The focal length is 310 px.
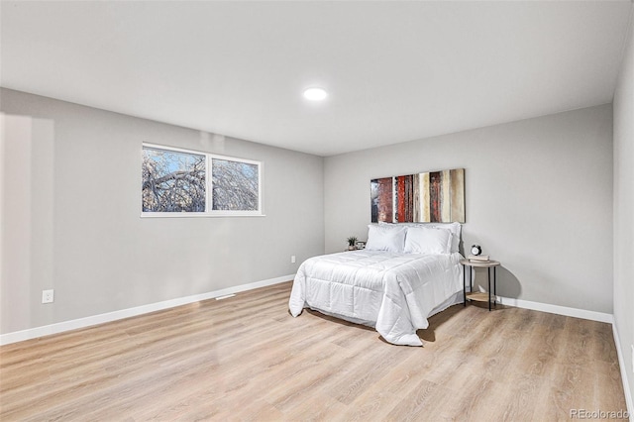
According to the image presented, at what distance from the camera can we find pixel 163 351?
2.72m

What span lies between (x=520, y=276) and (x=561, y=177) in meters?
1.27

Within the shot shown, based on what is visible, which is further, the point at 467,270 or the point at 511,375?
the point at 467,270

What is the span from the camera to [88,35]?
6.84ft

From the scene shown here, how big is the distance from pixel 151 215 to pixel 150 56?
2.10m

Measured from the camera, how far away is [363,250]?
4.84 meters

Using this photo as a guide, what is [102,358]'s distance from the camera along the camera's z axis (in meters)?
2.60

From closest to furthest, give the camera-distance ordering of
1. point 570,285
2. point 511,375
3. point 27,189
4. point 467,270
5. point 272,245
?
point 511,375
point 27,189
point 570,285
point 467,270
point 272,245

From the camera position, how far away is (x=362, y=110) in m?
3.56

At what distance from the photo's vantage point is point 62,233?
10.5 ft

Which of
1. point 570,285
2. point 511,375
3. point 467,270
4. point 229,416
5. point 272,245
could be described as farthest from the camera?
point 272,245

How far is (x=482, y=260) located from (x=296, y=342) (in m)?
2.54

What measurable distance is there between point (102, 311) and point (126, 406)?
6.30 feet

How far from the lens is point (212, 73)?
264cm

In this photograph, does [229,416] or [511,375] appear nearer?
[229,416]

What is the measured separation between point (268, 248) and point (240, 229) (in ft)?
2.15

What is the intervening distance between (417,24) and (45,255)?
12.7 feet

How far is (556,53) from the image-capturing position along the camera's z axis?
2.35 metres

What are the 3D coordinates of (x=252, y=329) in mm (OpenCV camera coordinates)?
(-672, 1225, 3219)

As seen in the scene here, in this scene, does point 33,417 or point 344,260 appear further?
point 344,260

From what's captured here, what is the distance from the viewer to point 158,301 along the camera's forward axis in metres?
3.89

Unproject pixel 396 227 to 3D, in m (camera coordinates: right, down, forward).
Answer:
(1.22, 0.25, 4.77)

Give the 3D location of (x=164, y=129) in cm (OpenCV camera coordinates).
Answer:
(-197, -106, 402)
